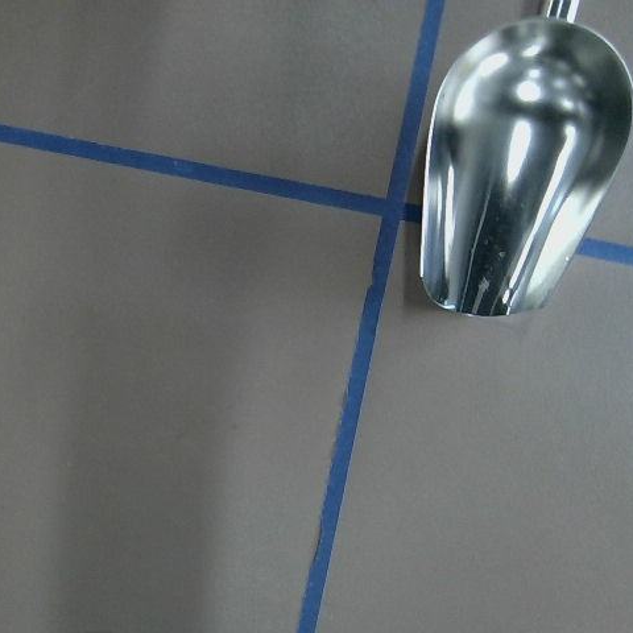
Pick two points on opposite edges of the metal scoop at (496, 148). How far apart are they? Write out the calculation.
True span ≈ 9.4 cm
Edge pixels: (433, 121), (603, 195)
Span in the image = √((603 − 433)² + (195 − 121)²) = 185 px
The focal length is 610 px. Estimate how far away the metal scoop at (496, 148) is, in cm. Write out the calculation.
Distance = focal length × true span ÷ span in the image = 610 × 9.4 ÷ 185 = 31.0 cm
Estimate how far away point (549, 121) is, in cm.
31.1
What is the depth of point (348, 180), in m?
0.346
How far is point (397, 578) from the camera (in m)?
0.344
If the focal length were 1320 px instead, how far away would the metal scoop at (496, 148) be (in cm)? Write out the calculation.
Distance = focal length × true span ÷ span in the image = 1320 × 9.4 ÷ 185 = 67.1 cm
